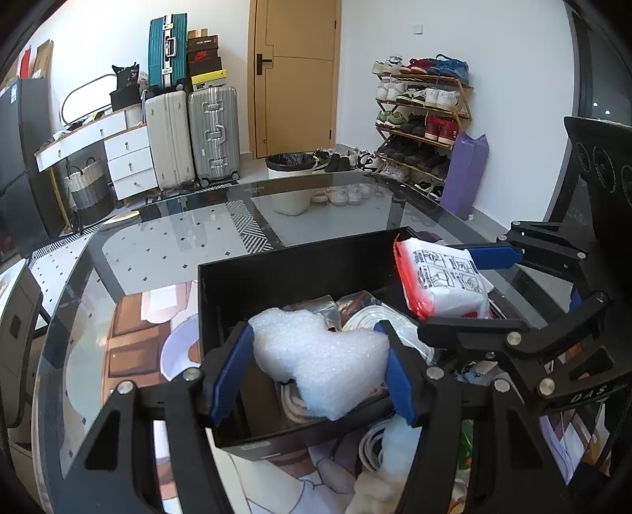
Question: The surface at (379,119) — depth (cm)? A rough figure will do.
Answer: 149

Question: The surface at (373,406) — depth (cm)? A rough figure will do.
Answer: 10

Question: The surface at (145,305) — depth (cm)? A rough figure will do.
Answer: 21

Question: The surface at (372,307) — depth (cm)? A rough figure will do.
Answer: 18

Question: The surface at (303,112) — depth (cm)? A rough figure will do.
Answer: 209

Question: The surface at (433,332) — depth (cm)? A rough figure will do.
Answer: 11

